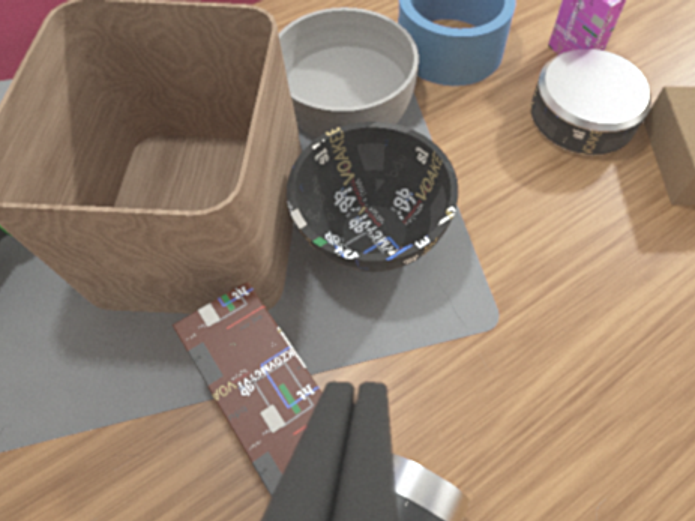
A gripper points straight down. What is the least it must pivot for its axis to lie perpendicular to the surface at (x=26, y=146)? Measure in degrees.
90 degrees.

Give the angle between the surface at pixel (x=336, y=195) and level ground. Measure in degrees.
54 degrees.

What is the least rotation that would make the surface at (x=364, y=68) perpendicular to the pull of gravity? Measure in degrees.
0 degrees.

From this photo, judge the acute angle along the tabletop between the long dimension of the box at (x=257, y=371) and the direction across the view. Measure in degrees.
56 degrees.

